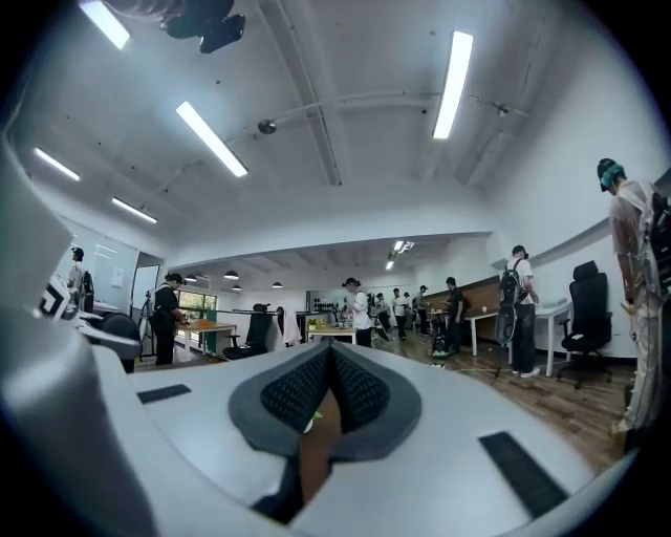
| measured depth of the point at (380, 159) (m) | 2.4 |
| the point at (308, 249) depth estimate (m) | 2.8 |
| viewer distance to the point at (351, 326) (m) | 2.7 |
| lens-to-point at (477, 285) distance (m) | 2.9 |
